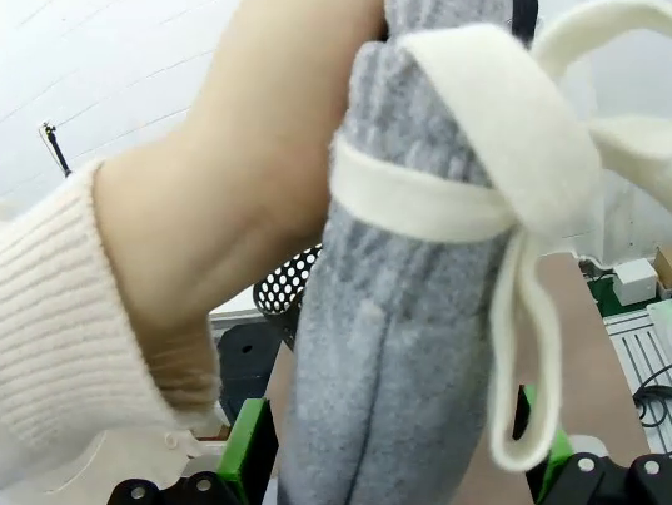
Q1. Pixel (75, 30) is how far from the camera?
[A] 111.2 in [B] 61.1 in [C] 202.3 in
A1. [B]

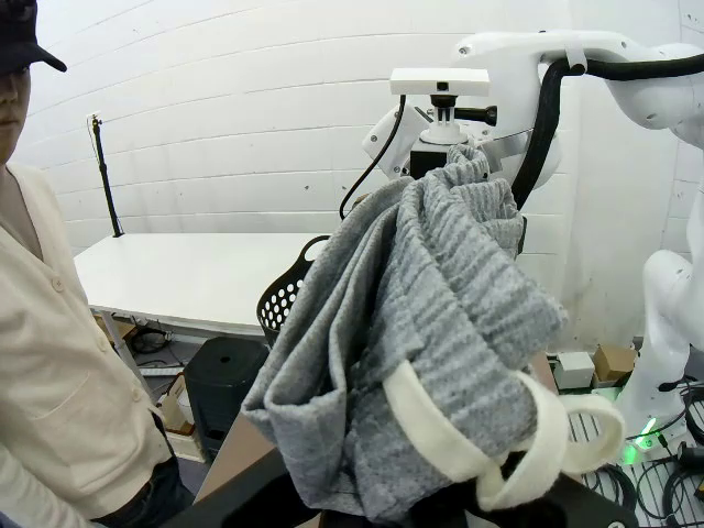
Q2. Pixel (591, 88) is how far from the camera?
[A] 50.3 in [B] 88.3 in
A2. [A]

